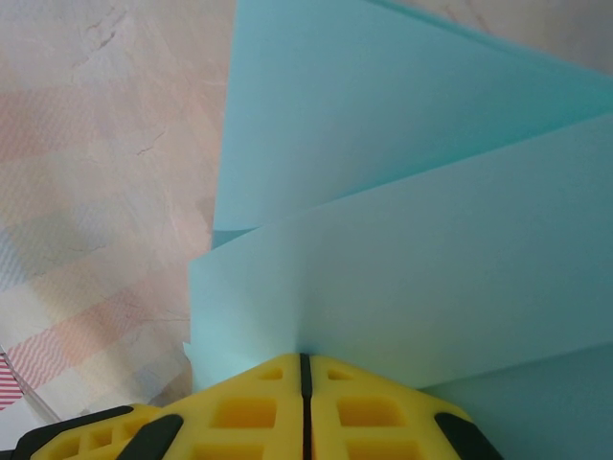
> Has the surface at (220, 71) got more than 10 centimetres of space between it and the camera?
No
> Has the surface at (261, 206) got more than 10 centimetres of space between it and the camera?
No
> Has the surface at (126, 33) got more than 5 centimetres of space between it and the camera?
Yes
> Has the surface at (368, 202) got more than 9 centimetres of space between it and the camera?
No
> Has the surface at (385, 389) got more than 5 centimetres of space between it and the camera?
Yes
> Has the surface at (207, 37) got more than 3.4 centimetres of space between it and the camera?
Yes
